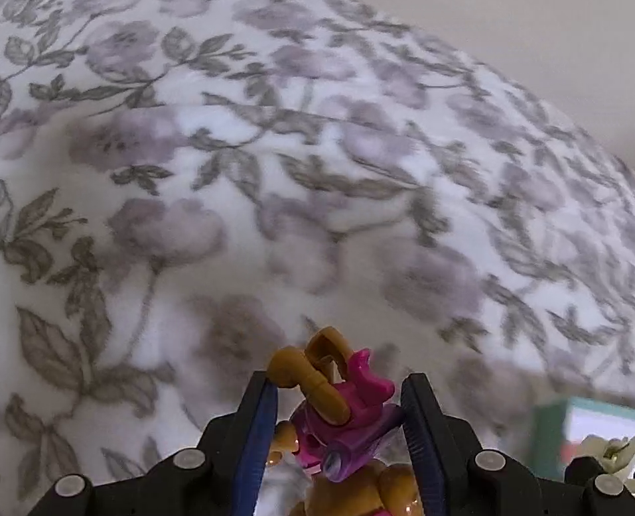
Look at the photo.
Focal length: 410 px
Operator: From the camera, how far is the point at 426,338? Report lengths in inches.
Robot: Maybe 8.8 in.
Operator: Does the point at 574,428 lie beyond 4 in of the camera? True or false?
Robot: true
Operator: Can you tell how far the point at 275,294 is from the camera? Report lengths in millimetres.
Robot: The point at 275,294 sits about 213 mm away.
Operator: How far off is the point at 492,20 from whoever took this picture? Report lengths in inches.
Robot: It's about 13.8 in away.
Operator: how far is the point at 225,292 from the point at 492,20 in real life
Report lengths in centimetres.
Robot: approx 38.5 cm
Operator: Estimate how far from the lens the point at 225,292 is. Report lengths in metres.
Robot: Approximately 0.206 m.
